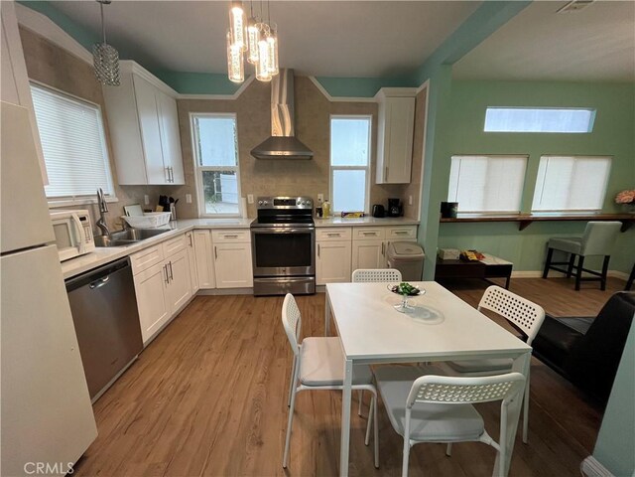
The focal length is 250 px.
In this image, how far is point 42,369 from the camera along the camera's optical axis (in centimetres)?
106

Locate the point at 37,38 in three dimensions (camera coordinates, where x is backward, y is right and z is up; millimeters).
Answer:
(-1899, -2100, 1498)

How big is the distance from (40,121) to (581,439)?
13.7ft

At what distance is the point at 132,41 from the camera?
2.56 metres

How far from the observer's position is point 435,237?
306cm

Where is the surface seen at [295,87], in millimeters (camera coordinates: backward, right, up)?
(-3406, -300, 2019)

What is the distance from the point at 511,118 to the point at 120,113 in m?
4.83

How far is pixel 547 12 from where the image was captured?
2.05 metres

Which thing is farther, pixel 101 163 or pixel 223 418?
pixel 101 163

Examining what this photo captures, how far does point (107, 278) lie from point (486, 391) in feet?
7.06

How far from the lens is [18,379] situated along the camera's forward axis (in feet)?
3.18

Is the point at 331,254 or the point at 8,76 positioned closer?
the point at 8,76

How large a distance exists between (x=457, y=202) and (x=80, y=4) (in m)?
4.49

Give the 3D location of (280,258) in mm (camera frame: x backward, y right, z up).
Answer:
(-3174, -466, -255)

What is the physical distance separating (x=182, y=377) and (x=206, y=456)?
71 cm

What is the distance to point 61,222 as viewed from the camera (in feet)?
5.04

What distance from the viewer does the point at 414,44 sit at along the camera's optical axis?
262cm

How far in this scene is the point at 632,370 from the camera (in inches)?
41.9

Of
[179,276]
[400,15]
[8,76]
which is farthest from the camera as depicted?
[179,276]

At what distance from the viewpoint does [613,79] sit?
3406 millimetres

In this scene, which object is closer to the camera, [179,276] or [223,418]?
[223,418]

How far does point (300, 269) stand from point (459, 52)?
2.78 m

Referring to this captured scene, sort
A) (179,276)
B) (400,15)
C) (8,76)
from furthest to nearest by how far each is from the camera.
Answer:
(179,276) > (400,15) > (8,76)
